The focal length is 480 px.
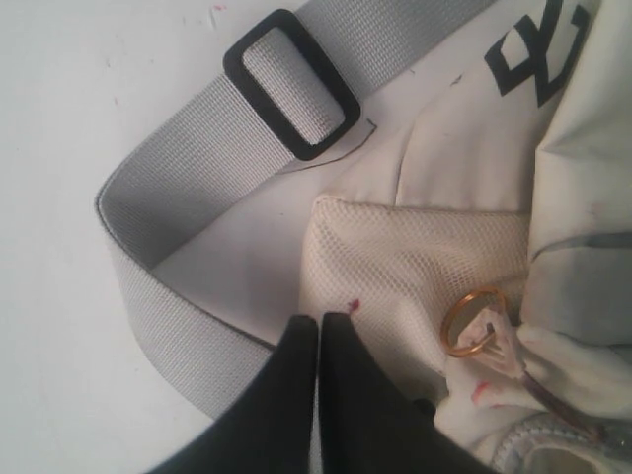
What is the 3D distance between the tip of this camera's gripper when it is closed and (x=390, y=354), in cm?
7.2

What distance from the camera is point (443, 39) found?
6.73 inches

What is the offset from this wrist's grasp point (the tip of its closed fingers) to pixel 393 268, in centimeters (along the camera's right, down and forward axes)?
(2.7, -1.3, 5.5)

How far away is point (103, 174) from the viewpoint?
0.174 m

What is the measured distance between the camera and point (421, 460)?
0.207 ft

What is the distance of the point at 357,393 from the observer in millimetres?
81

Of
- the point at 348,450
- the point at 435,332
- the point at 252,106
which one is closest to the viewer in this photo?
the point at 348,450

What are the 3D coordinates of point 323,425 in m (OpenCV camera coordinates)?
(0.002, 0.044, 0.102)

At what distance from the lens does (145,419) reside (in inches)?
7.99

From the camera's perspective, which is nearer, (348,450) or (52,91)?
(348,450)

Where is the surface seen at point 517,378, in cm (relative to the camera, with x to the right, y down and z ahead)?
(6.5, 5.2, 15.6)

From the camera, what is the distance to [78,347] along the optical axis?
7.55 inches

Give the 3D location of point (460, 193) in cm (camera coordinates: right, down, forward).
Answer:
(5.1, -0.8, 17.0)

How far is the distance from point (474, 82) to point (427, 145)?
0.026 metres

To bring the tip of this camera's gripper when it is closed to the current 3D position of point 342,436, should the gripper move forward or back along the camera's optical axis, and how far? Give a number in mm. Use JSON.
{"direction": "back", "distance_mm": 47}

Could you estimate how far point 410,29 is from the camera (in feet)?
0.538

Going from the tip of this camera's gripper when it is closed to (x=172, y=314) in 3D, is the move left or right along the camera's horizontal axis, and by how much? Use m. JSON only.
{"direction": "left", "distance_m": 0.046}

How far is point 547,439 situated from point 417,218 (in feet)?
0.264

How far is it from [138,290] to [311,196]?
0.069m

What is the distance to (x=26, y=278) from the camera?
18.2 centimetres

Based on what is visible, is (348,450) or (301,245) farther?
(301,245)

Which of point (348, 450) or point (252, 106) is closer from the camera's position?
point (348, 450)

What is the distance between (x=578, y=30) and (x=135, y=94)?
15.1cm

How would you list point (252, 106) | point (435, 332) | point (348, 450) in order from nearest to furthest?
1. point (348, 450)
2. point (252, 106)
3. point (435, 332)

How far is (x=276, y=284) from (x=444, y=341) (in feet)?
0.218

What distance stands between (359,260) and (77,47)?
0.119 meters

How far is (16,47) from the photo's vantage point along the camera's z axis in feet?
0.528
